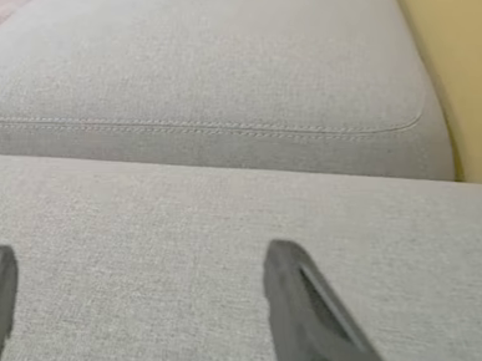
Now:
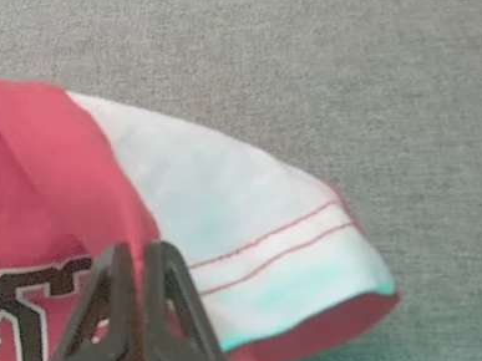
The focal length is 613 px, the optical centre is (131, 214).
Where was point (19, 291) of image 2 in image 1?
out of view
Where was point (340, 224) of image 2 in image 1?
out of view
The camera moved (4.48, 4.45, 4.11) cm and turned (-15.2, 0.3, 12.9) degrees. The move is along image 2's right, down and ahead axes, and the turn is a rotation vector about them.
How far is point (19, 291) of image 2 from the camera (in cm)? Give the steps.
Match in image 1: out of view, so can't triangulate
Depth by eye ~ 12.9 cm
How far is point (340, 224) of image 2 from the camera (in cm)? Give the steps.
Match in image 1: out of view, so can't triangulate
Depth by eye ~ 11.3 cm
